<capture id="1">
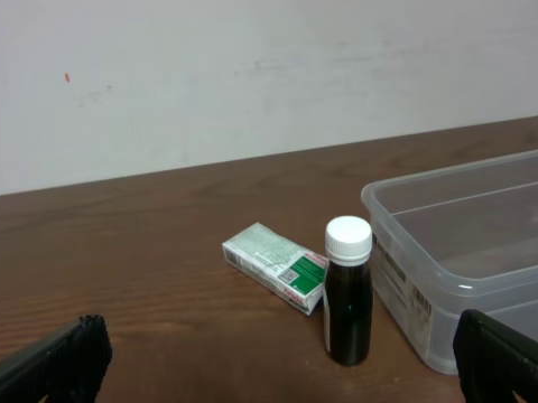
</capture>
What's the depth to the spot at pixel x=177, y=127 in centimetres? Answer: 58.5
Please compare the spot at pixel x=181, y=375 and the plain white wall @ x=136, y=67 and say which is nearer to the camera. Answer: spot at pixel x=181, y=375
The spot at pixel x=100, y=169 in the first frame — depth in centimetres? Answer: 60.2
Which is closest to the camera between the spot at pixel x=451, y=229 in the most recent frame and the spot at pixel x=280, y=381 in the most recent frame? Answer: spot at pixel x=280, y=381 in the most recent frame
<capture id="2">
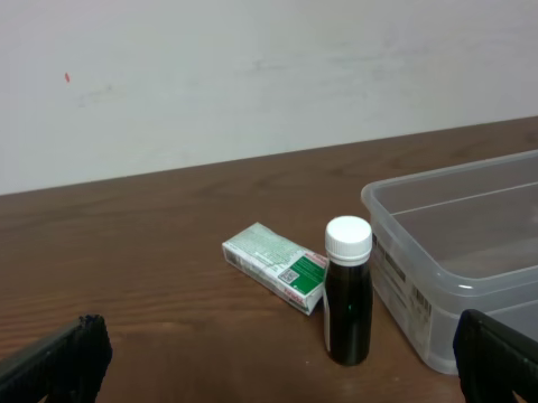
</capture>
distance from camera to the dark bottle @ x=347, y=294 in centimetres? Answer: 23.9
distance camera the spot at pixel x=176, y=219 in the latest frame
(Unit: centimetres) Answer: 47.9
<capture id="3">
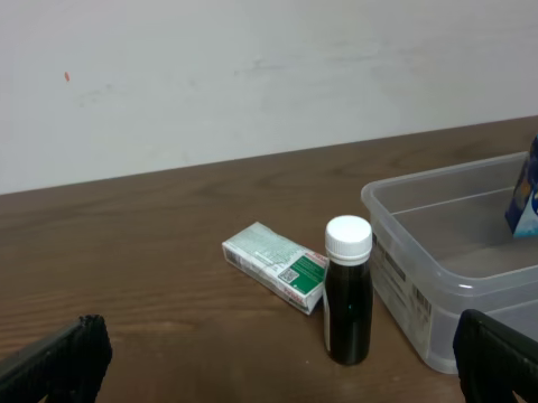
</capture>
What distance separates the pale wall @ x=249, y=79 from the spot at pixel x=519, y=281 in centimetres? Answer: 45.9
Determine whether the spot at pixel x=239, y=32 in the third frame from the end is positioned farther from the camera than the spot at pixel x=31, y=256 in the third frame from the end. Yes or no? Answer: yes
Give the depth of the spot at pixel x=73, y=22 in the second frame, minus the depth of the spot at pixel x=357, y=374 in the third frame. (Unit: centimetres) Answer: 23.4
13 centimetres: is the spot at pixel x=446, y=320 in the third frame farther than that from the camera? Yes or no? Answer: yes
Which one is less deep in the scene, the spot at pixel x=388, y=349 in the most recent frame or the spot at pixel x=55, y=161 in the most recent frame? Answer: spot at pixel x=388, y=349 in the most recent frame
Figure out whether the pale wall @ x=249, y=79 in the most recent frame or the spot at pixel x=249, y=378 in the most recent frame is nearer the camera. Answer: spot at pixel x=249, y=378 in the most recent frame
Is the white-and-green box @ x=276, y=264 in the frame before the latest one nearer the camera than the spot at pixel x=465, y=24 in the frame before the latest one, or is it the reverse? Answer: white-and-green box @ x=276, y=264 in the frame before the latest one
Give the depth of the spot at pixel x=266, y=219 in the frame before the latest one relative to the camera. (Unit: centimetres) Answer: 45.6
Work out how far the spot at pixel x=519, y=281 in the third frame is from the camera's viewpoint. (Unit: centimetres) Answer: 21.0
